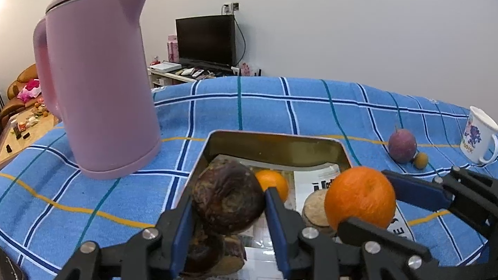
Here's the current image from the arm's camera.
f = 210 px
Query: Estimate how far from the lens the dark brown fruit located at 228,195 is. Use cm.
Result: Around 10 centimeters.
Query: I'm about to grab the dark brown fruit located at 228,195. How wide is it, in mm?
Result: It measures about 35 millimeters.
